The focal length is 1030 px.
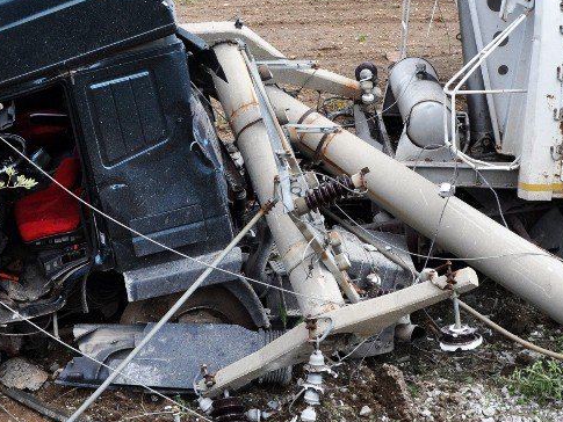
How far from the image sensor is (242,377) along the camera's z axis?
571 cm

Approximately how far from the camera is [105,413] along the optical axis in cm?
604

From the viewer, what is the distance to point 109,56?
581 centimetres

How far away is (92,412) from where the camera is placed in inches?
238

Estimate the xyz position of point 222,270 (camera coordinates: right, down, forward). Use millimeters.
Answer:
(-349, 354, 6146)

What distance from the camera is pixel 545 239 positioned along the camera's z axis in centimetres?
725

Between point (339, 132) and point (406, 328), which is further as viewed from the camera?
point (339, 132)

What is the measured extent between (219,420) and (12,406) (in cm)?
124

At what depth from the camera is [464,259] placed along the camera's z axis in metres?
6.54

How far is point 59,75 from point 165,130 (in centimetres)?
67

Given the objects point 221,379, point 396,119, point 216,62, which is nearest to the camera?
point 221,379

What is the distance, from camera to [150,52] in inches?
231

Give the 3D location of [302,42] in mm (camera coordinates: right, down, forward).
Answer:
(281, -2272, 13713)

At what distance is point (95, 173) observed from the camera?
598 centimetres

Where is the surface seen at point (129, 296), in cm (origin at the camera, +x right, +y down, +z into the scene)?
(-89, 50, 613)

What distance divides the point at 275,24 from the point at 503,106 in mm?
7953

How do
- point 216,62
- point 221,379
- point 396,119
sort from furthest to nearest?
point 396,119 > point 216,62 > point 221,379

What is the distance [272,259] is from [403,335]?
971 mm

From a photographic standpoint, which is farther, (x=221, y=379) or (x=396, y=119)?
(x=396, y=119)

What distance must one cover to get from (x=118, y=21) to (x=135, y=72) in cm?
31

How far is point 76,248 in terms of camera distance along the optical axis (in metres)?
6.26

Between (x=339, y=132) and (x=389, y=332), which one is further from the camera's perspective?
(x=339, y=132)

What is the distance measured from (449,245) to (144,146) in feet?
6.83
